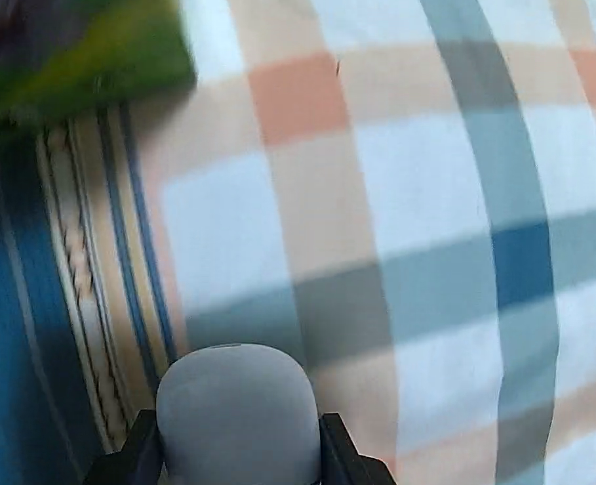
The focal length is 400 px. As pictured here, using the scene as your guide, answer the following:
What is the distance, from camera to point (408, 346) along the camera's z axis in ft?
0.452

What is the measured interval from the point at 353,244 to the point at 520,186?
75mm

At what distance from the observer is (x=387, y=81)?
0.141 metres

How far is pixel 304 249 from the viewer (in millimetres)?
136

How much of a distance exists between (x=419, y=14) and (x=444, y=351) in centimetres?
13.3

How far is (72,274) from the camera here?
0.427 feet

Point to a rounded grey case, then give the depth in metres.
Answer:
(237, 437), 0.091 metres

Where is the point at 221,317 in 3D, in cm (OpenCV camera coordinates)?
(-2.6, 2.5, 13.3)

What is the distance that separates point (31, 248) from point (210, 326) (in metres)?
0.075

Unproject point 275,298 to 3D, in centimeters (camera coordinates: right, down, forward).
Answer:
(-0.7, 1.9, 13.5)

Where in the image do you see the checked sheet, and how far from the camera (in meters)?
(471,213), 0.141 meters

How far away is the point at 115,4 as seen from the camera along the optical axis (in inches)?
2.94

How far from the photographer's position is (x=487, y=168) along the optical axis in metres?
0.143

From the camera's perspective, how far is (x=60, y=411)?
12.7 cm

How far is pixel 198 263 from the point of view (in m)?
0.134

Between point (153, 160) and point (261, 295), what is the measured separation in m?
0.060
